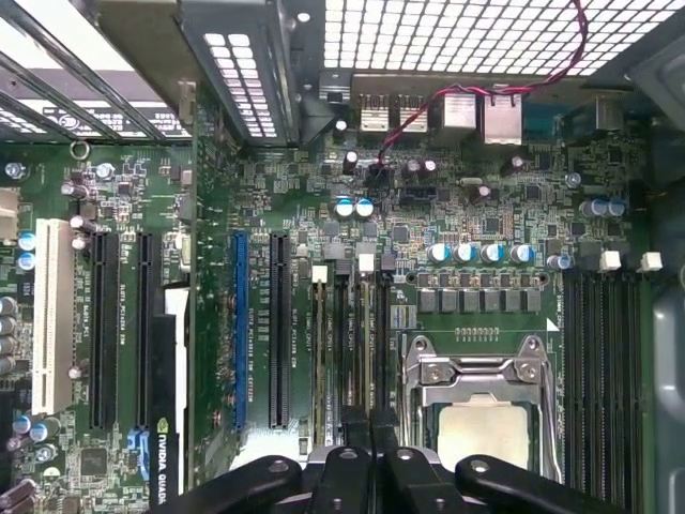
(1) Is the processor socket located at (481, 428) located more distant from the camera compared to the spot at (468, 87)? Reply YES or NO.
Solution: YES
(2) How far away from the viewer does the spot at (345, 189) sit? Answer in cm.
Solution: 20.7cm
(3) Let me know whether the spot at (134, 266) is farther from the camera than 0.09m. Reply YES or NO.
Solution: YES
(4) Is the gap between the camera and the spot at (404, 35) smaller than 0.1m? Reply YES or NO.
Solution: NO
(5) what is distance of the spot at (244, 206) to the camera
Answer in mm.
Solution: 204mm
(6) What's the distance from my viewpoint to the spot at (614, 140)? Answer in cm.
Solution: 21.5cm
